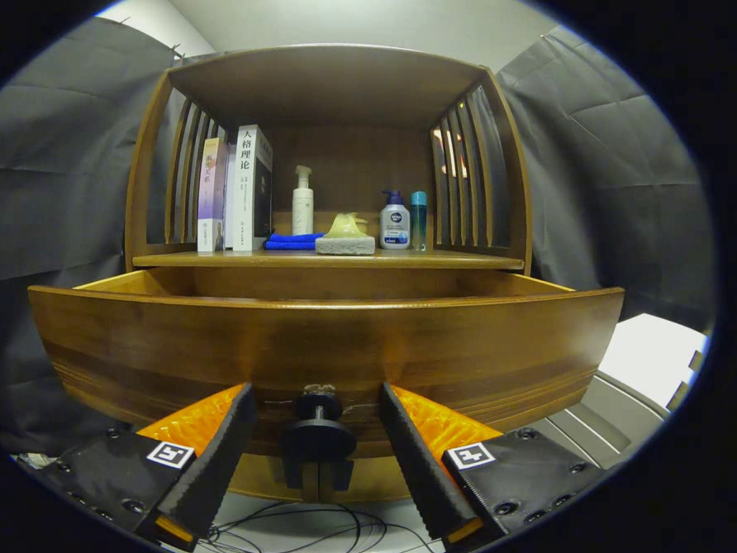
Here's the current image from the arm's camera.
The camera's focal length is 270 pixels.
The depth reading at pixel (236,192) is 39.7 cm.
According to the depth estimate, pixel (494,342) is 15.4 cm from the camera.
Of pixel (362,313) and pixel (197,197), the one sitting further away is pixel (197,197).
